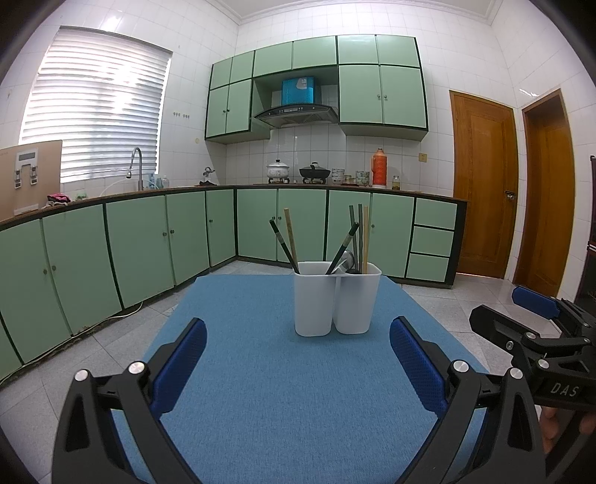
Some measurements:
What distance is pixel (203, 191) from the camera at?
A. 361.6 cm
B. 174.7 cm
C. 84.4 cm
B
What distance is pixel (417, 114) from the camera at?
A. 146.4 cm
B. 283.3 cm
A
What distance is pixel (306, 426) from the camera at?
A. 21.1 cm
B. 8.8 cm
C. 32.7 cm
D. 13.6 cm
A
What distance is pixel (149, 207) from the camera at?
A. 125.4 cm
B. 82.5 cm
A
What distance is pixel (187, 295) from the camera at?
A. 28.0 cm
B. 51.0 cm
B
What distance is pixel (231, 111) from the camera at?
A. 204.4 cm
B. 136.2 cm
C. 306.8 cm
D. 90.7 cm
A
